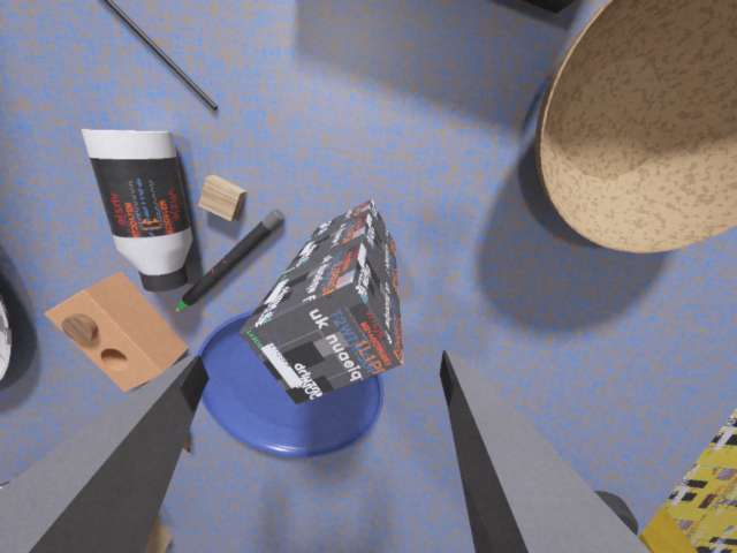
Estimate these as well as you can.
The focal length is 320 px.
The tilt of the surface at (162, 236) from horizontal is 48°.
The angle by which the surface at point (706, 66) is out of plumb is 45°.
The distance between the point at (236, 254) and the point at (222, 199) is 1.6 inches.
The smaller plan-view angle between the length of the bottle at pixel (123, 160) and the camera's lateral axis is 88°.
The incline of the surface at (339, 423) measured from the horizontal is 10°.
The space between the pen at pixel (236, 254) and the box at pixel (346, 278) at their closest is 1.0 inches.
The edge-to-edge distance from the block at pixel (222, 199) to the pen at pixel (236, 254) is 0.6 inches.
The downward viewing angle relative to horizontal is 66°.
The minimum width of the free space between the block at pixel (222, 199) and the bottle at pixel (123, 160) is 0.3 inches.
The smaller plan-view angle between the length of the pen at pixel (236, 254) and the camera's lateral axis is 40°.
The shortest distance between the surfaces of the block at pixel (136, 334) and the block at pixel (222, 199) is 4.1 inches.
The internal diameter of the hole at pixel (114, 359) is 0.9 inches.
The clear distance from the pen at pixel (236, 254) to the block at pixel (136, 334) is 0.8 inches.
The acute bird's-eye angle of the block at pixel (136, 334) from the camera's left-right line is 62°.
